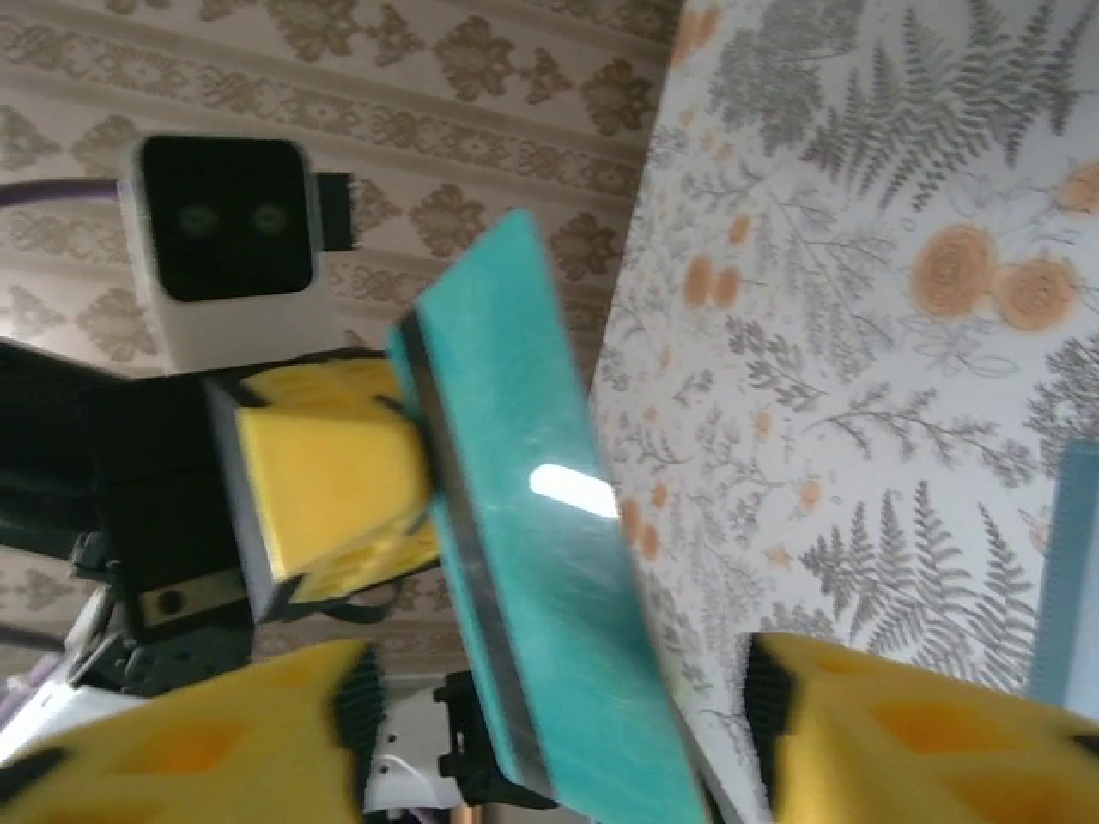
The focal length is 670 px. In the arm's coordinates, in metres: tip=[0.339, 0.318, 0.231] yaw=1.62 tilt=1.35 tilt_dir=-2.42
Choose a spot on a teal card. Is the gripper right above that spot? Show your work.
Teal card: pixel (516, 514)
Where the gripper would land: right of the image
Offset right in the image ≈ -0.002 m
Offset up in the image ≈ 0.022 m
Image right, in the arm's axes = (cos(yaw), sin(yaw)) = (cos(1.62), sin(1.62)) = (-0.049, 0.999)
Image up, in the arm's axes = (-sin(yaw), cos(yaw)) = (-0.999, -0.049)
Move = offset right × image right + offset up × image up = -0.002 × (-0.049, 0.999) + 0.022 × (-0.999, -0.049) = (-0.022, -0.003) m
New position = tip + move = (0.339, 0.318) + (-0.022, -0.003) = (0.317, 0.315) m
Length of the move = √((-0.022)² + (-0.003)²) = 0.022 m
Lined up (within 0.02 m)? 0.022 ≥ 0.02, so no
